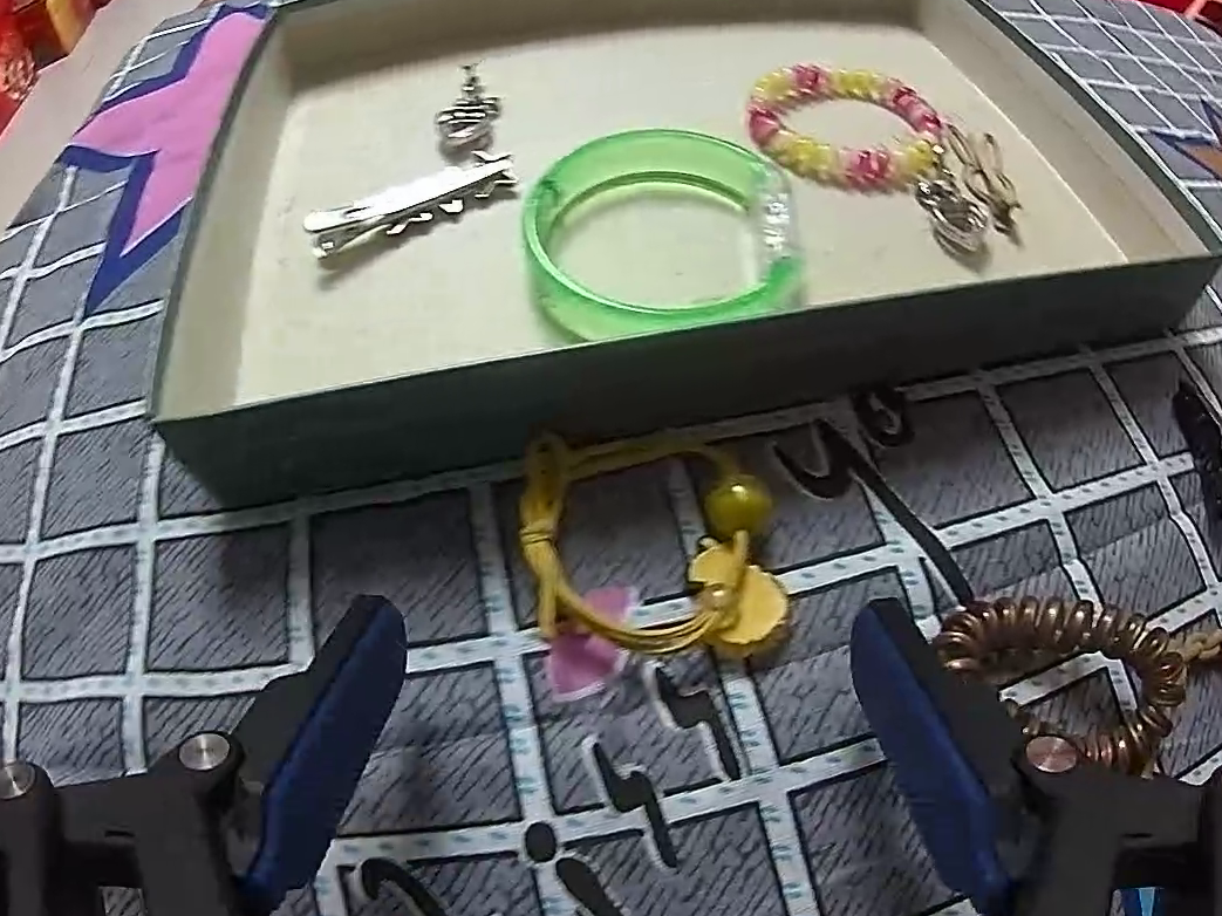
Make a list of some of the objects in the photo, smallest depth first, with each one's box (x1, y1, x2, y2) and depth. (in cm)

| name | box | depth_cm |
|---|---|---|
| yellow hair tie | [520, 435, 789, 658] | 13.5 |
| small silver charm | [915, 166, 988, 258] | 19.6 |
| silver hair clip | [302, 153, 517, 260] | 19.7 |
| green bracelet | [523, 129, 800, 340] | 19.9 |
| small silver charm | [436, 64, 501, 155] | 22.1 |
| pink yellow beaded bracelet | [746, 63, 942, 191] | 22.9 |

